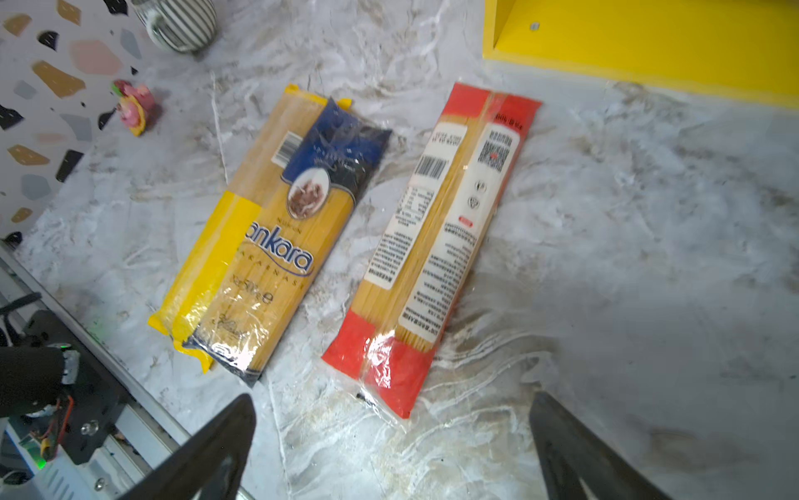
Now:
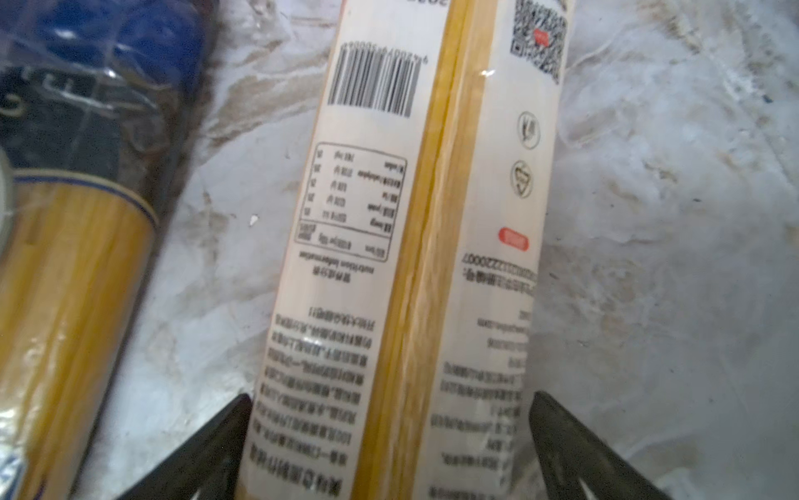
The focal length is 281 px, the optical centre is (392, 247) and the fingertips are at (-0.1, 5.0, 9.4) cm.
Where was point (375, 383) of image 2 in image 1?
[408, 255]
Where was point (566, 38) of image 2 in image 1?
[509, 156]
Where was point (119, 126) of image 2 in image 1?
[355, 175]
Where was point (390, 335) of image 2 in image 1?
[416, 243]
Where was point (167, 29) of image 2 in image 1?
[371, 149]
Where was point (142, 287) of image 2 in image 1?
[344, 225]
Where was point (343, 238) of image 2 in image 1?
[409, 213]
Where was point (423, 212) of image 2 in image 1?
[436, 208]
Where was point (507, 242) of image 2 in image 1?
[462, 221]
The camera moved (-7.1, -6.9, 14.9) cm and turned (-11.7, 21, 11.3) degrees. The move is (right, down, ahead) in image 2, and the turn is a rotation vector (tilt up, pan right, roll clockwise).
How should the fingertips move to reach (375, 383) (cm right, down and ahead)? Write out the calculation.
Match in image 1: (408, 255)
Lens distortion: small
With the camera's turn undone = (408, 255) rotated by (11.7, -21, -11.3) degrees = (297, 203)
Disparity in y = 203 - 383 = -180 px
Pixels from centre = 203 - 247 = -44 px
Depth = (focal length * move down - pixels from centre * move ahead) / disparity = (281 * (-6.9) - (-44) * 14.9) / (-180) = (-1938.9 - (-655.6)) / (-180) = -1283.3 / (-180) = 7.1 cm
Right of the camera ~ -0.4 cm
Down from the camera ~ 3.2 cm
Offset = (right, down, depth) - fingertips = (-0.4, 3.2, 7.1) - (-0.1, 5.0, 9.4) = (-0.3, -1.8, -2.3) cm
Between the fingers? no
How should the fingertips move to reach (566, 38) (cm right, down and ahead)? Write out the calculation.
Match in image 1: (509, 156)
Lens distortion: small
With the camera's turn undone = (509, 156) rotated by (11.7, -21, -11.3) degrees = (380, 84)
Disparity in x = 380 - 566 = -186 px
Pixels from centre = 380 - 392 = -12 px
Depth = (focal length * move right - pixels from centre * move ahead) / disparity = (281 * (-7.1) - (-12) * 14.9) / (-186) = (-1995.1 - (-178.8)) / (-186) = -1816.3 / (-186) = 9.8 cm
Right of the camera ~ 6.1 cm
Down from the camera ~ -6.8 cm
Offset = (right, down, depth) - fingertips = (6.1, -6.8, 9.8) - (-0.1, 5.0, 9.4) = (6.2, -11.8, 0.4) cm
Between the fingers? no
